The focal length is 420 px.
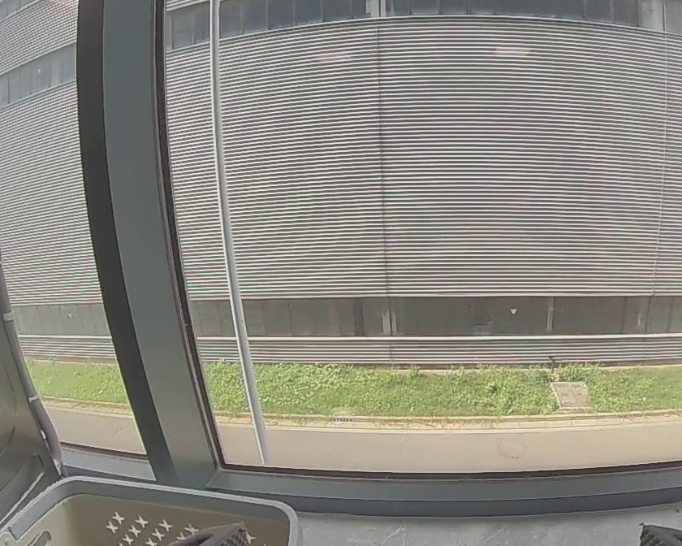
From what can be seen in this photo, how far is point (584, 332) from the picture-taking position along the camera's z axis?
727mm

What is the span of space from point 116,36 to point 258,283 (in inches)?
20.73

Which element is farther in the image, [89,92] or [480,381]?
[480,381]

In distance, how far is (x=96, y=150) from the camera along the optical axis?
69.2 cm

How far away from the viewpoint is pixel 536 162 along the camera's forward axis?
2.232 feet

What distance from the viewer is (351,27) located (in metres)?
0.69

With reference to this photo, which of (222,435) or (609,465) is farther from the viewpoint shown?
(222,435)

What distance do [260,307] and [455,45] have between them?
1.999 ft

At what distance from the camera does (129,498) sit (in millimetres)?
493

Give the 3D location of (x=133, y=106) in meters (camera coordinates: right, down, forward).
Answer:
(-0.388, -0.306, 0.744)

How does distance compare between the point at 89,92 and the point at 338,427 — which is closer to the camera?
the point at 89,92

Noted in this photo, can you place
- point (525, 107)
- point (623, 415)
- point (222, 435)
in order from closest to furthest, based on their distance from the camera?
point (525, 107) → point (623, 415) → point (222, 435)

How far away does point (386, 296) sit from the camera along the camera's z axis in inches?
31.45

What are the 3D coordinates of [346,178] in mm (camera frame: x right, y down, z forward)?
(7, -170, 763)

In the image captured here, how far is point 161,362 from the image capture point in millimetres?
815

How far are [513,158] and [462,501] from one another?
2.284 feet

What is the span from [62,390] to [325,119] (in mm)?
998

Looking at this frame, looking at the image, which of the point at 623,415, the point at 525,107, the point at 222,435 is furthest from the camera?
the point at 222,435

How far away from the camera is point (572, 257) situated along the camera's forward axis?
0.70 m

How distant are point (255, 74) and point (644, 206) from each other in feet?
2.48

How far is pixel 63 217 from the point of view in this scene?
3.028ft

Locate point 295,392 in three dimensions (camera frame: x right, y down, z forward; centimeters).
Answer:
(-10.3, 25.5, 89.6)

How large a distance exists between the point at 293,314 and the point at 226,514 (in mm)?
442
